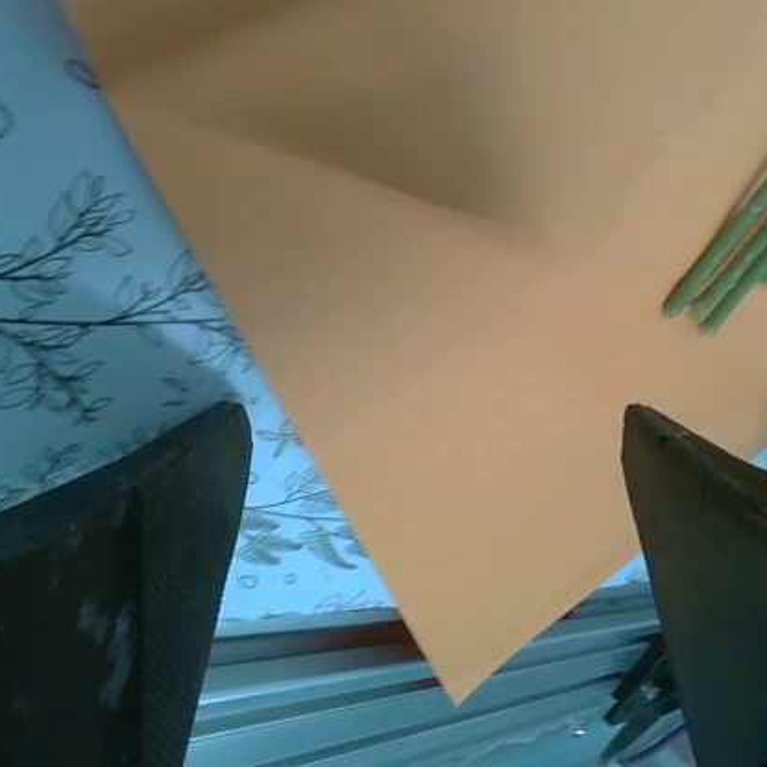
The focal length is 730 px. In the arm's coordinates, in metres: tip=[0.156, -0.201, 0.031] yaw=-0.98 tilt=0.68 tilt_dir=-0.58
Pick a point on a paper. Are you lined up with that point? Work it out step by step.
Paper: at (442, 167)
Spot straight below the gripper: (371, 359)
Offset right in the picture ≈ 0.018 m
Offset up in the picture ≈ 0.042 m
Picture right, in the arm's axes = (cos(yaw), sin(yaw)) = (cos(-0.98), sin(-0.98)) = (0.557, -0.830)
Picture up, in the arm's axes = (-sin(yaw), cos(yaw)) = (0.830, 0.557)
Move = offset right × picture right + offset up × picture up = 0.018 × (0.557, -0.830) + 0.042 × (0.830, 0.557) = (0.045, 0.008) m
New position = tip + move = (0.156, -0.201) + (0.045, 0.008) = (0.201, -0.193) m
Length of the move = √(0.045² + 0.008²) = 0.046 m
Lined up (within 0.02 m)? 0.046 ≥ 0.02, so no
